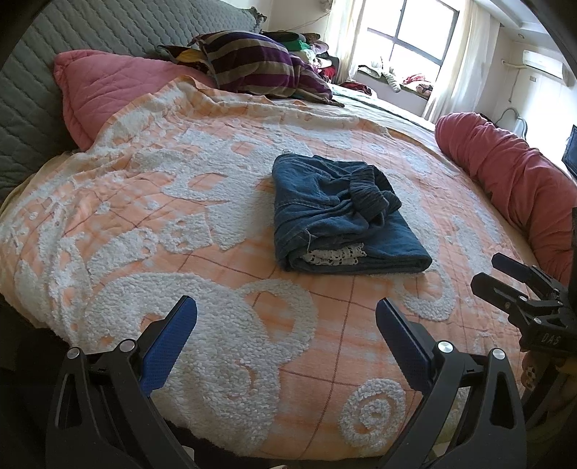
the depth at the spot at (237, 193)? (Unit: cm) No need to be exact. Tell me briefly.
Depth: 29 centimeters.
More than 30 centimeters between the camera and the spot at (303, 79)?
Yes.
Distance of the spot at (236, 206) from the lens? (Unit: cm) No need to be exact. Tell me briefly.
The depth is 27 centimeters.
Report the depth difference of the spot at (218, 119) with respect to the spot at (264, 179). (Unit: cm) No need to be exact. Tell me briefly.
The spot at (218, 119) is farther by 15 centimeters.
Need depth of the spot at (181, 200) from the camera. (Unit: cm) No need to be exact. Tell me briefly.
The camera is 26 centimeters from the spot at (181, 200).
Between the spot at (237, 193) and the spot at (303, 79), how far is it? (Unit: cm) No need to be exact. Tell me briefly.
Roughly 71 centimeters.
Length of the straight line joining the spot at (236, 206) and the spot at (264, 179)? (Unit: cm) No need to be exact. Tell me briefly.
roughly 8 centimeters
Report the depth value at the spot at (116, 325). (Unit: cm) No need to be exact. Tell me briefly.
I'd estimate 13 centimeters.
